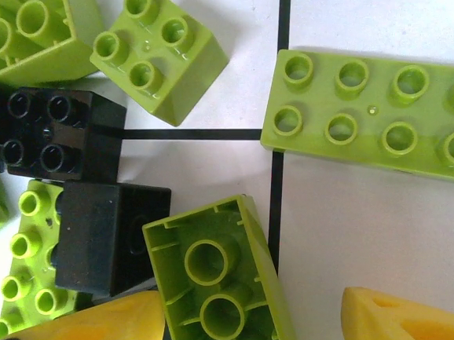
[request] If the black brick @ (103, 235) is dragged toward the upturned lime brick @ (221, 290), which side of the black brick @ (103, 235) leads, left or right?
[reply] right
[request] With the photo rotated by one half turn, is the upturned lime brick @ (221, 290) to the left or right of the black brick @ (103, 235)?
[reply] left
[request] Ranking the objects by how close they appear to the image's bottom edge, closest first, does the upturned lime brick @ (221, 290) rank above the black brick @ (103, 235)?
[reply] yes
